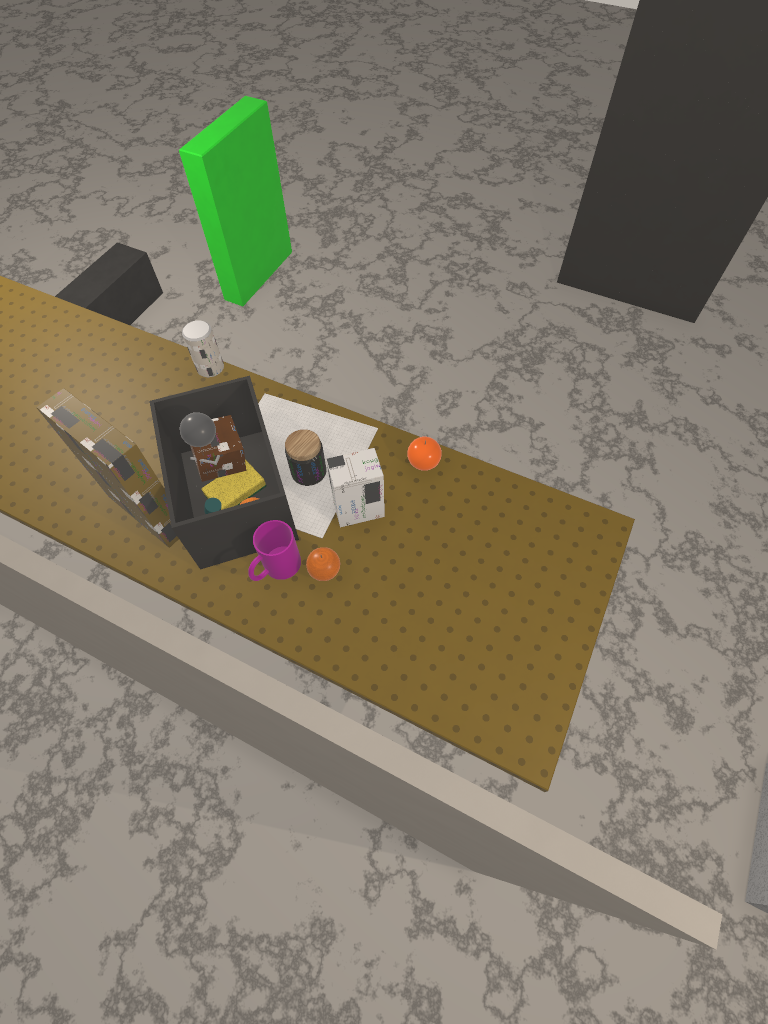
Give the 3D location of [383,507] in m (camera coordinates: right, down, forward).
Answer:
(-0.001, -0.009, 1.143)

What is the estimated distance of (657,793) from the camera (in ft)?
4.795

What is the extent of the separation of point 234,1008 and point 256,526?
1.088m

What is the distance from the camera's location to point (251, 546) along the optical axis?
111.3cm

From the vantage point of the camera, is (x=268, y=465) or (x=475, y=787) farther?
(x=268, y=465)

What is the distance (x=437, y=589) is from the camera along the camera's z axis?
109.7cm

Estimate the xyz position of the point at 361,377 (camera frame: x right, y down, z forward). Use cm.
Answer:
(-8.6, -51.5, 219.0)

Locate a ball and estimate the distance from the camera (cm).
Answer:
(197,429), 107.8 cm

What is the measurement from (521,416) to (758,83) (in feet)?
3.770

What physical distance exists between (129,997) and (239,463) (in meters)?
1.211

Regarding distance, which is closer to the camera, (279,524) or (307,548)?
(279,524)

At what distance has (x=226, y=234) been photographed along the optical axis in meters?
2.126

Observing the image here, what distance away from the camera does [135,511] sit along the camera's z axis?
1.083m

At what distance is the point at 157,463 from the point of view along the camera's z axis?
49.33 inches

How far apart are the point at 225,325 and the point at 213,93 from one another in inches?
76.95

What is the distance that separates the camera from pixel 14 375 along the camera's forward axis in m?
1.390

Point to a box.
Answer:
[111, 462]

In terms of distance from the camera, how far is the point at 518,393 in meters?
2.141

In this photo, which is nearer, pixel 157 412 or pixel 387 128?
pixel 157 412
